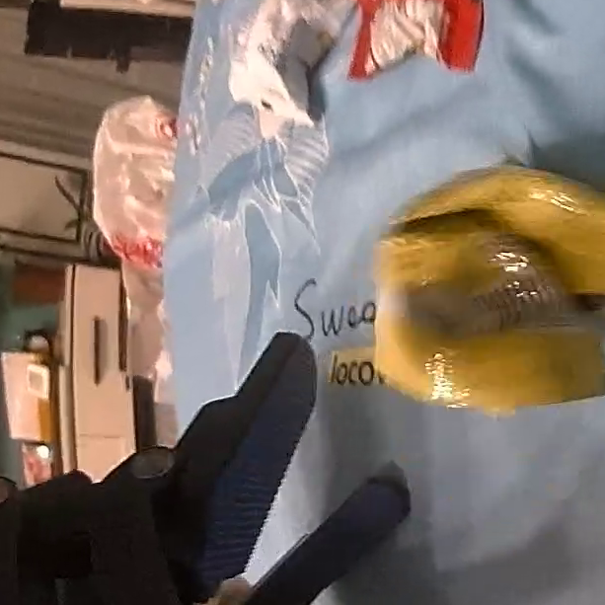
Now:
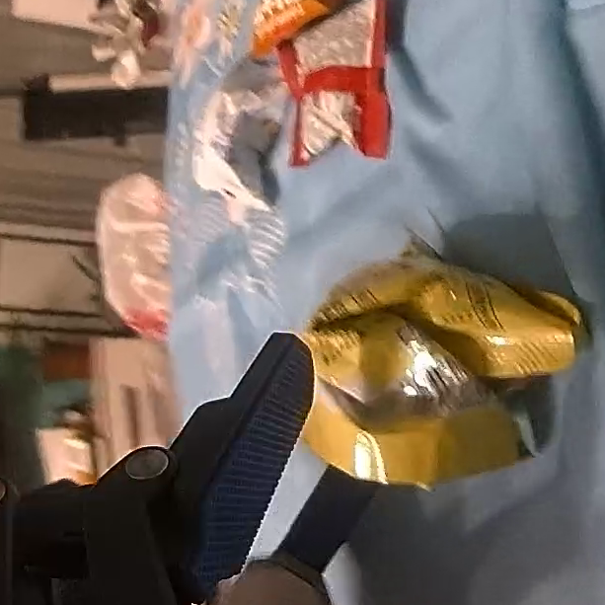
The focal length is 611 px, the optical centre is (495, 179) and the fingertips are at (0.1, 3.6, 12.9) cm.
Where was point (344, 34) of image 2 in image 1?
out of view
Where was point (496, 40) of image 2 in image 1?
out of view
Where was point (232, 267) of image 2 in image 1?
[259, 184]
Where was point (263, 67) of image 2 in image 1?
out of view
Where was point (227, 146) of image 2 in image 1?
[277, 52]
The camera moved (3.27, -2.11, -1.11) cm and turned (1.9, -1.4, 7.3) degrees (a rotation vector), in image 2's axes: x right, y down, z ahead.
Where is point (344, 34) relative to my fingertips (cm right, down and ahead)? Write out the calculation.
In image 1: out of view, so can't triangulate
Depth by eye ≈ 22.6 cm
Right of the camera ≈ -5.8 cm
Down from the camera ≈ -5.6 cm
Offset = (right, down, depth) − fingertips = (-5.8, -5.6, 22.6) − (0.1, 3.6, 12.9) = (-5.9, -9.2, 9.7) cm
Would the fingertips close on that exact spot? no
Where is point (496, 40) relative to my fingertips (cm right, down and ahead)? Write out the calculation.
In image 1: out of view, so can't triangulate
Depth by eye ≈ 17.4 cm
Right of the camera = (x − centre x) × depth ÷ focal length = (496 − 495) × 17.4 ÷ 611 = 0.0 cm
Down from the camera = (y − centre y) × depth ÷ focal length = (40 − 179) × 17.4 ÷ 611 = -4.0 cm
Offset = (right, down, depth) − fingertips = (0.0, -4.0, 17.4) − (0.1, 3.6, 12.9) = (-0.1, -7.6, 4.5) cm
Would the fingertips close on that exact spot? no
